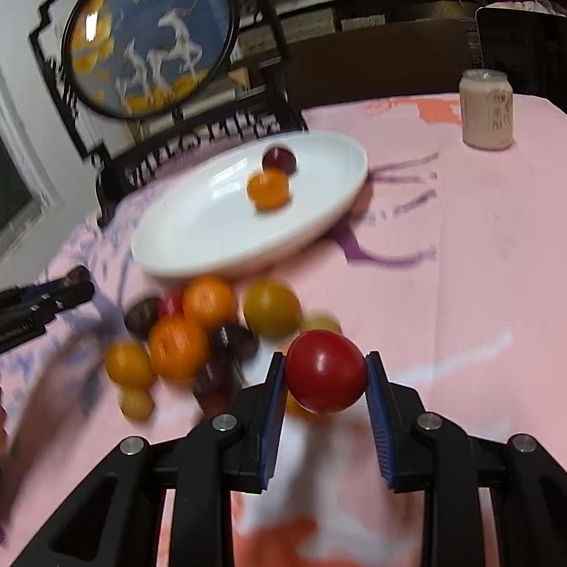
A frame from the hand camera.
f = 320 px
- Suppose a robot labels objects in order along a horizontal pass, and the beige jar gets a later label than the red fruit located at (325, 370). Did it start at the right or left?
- Left.
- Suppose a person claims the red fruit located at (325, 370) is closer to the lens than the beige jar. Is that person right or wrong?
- Right.
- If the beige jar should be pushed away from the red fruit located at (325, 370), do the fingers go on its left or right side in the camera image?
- Left.
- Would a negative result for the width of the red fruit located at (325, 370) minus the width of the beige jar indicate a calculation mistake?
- No.
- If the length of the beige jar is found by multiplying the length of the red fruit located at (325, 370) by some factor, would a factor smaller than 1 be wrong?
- Yes.
